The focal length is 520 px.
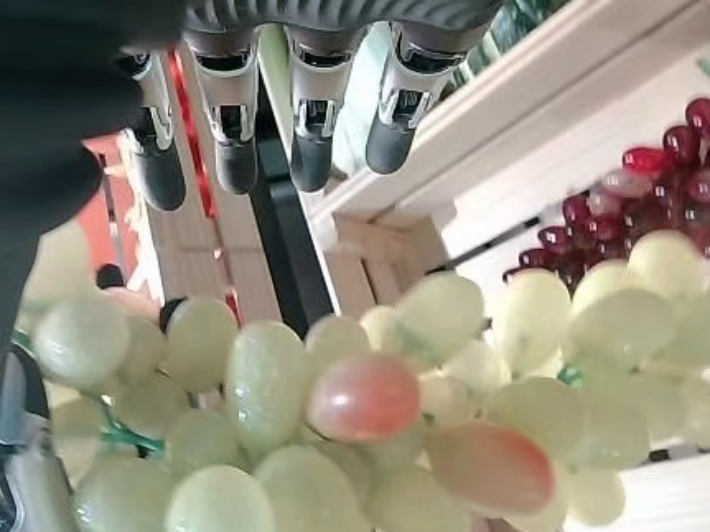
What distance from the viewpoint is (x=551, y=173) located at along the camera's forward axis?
1.677 ft

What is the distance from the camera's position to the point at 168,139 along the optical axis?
0.15 m

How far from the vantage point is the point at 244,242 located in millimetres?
516

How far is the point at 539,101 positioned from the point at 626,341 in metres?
0.34

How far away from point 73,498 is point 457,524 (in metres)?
0.09

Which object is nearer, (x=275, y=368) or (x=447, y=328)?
(x=275, y=368)

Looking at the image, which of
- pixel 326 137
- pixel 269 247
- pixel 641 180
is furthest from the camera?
pixel 269 247

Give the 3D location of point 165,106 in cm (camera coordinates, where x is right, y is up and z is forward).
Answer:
(-5.1, 4.3, 14.0)

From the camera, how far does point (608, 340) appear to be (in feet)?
0.50

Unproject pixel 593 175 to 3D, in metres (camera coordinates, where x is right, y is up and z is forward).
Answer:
(0.198, 0.073, 0.489)

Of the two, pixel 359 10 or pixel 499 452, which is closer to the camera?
pixel 359 10

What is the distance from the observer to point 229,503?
3.89 inches

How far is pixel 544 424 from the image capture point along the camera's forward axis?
0.13 m

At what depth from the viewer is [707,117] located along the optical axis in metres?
0.39

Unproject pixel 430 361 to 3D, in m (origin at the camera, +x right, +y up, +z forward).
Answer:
(0.020, -0.026, 0.140)

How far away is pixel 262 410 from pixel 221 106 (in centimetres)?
8.9

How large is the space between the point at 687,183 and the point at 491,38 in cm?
17.6

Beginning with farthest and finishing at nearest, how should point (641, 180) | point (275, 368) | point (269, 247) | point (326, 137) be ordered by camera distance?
1. point (269, 247)
2. point (641, 180)
3. point (326, 137)
4. point (275, 368)

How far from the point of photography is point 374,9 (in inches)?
3.69

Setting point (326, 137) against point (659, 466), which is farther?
point (659, 466)

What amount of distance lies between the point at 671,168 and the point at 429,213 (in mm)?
222

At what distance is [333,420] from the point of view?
0.363 ft

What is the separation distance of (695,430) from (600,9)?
31.1 centimetres
